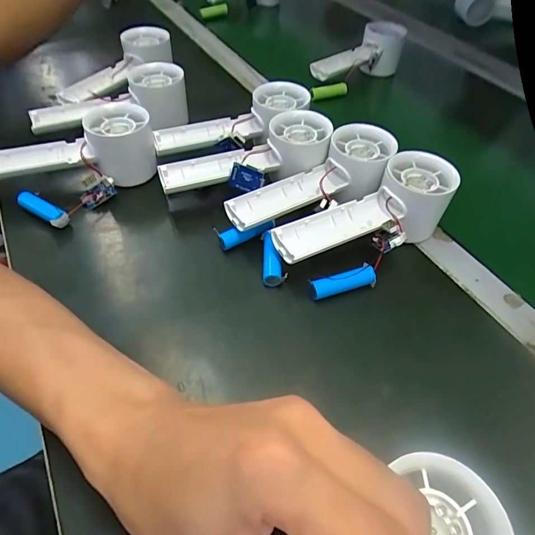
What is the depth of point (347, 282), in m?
0.293
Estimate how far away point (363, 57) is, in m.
0.514
